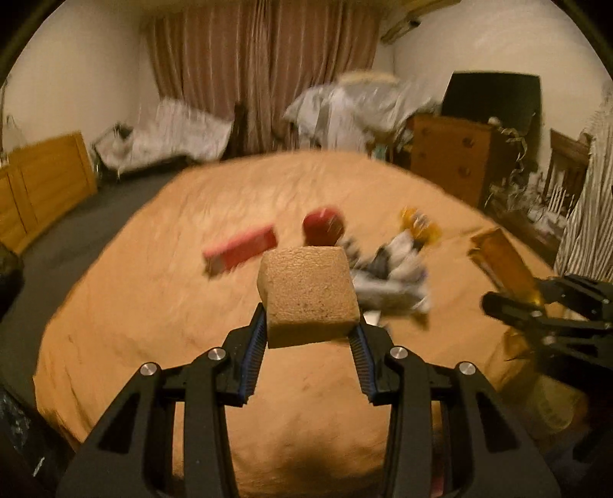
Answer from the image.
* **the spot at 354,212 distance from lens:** 0.58 m.
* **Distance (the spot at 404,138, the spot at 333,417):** 2.11 m.
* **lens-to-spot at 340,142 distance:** 1.84 m.
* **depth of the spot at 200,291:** 0.34 m.
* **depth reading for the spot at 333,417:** 0.19 m.
